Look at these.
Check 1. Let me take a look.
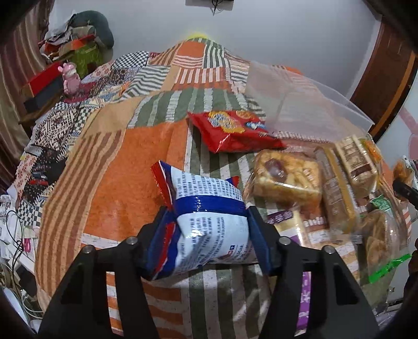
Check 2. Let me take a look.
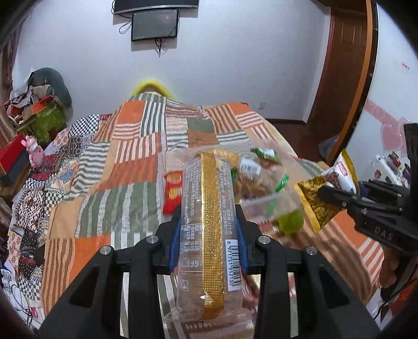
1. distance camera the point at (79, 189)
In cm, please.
35.4 centimetres.
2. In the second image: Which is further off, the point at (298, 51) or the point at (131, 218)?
The point at (298, 51).
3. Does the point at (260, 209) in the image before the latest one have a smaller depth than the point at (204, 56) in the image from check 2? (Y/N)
Y.
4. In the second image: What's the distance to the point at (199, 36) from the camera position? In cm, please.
109.0 centimetres.
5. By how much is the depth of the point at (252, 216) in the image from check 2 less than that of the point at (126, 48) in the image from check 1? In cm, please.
84.8 centimetres.
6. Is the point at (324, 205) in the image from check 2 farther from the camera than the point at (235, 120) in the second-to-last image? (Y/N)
N.
